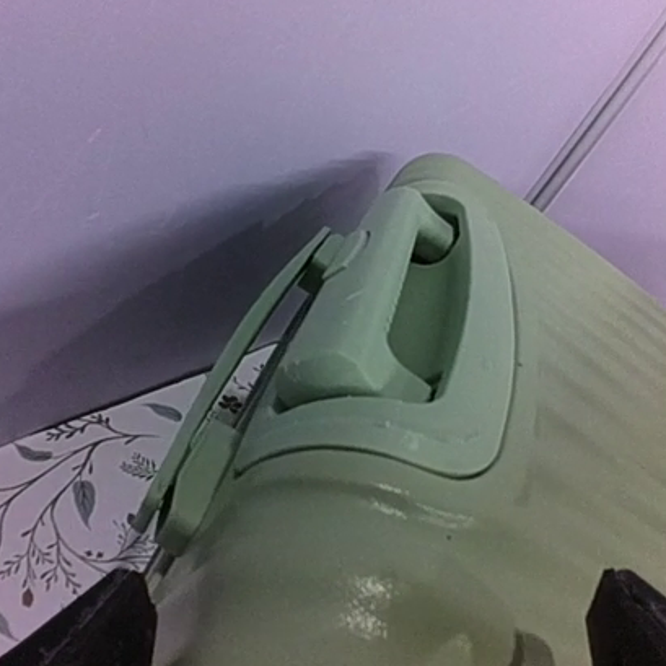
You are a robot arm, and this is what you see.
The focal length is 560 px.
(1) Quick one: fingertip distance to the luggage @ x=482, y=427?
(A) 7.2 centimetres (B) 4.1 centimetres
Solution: (A)
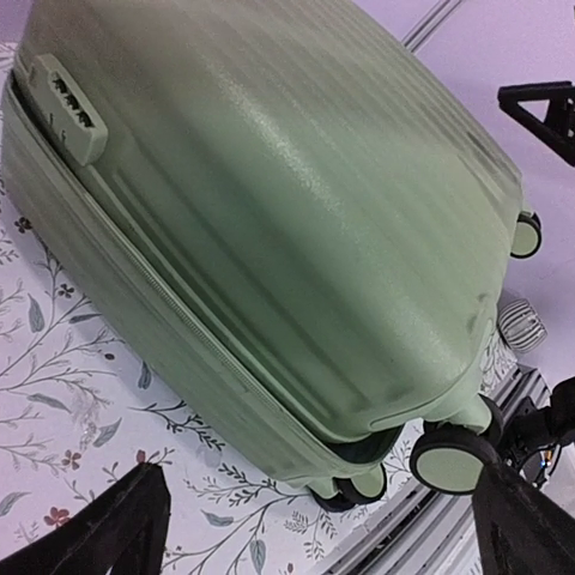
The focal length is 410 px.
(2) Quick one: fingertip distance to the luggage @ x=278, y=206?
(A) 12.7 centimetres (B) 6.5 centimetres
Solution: (A)
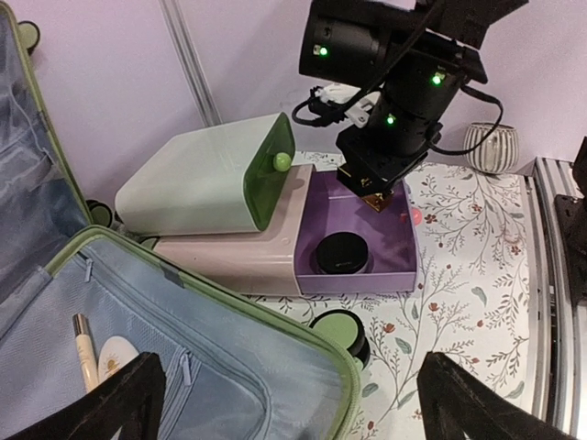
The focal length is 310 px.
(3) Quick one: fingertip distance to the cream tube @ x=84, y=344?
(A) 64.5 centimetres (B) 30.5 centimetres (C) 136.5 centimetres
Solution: (B)
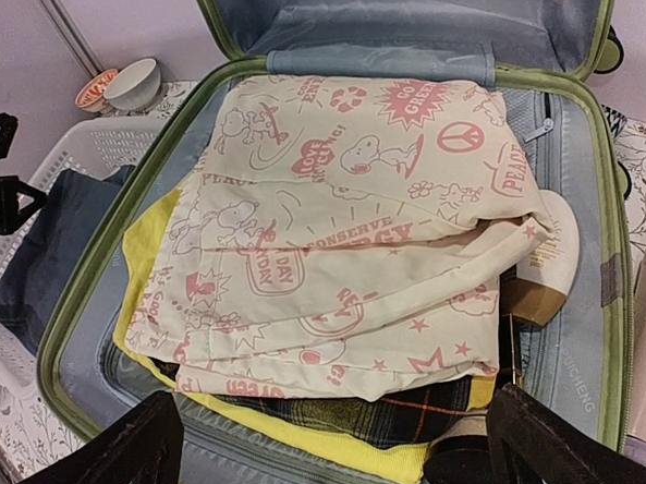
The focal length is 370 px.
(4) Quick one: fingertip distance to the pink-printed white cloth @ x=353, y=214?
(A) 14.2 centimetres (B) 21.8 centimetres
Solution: (A)
